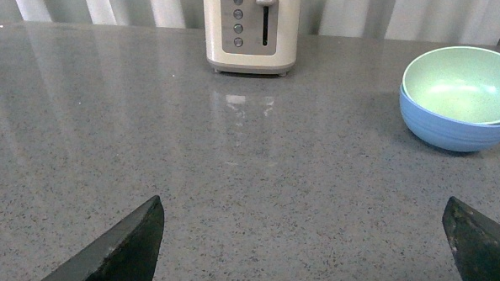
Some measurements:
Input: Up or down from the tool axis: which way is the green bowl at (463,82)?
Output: down
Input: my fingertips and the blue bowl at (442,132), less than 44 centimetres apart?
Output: yes
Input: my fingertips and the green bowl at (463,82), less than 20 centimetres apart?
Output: no
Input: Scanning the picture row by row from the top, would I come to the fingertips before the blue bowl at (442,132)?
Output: no
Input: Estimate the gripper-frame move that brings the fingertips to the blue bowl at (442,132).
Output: 17.4 centimetres right, then 10.1 centimetres down, then 22.9 centimetres forward
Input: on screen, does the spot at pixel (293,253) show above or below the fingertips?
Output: below
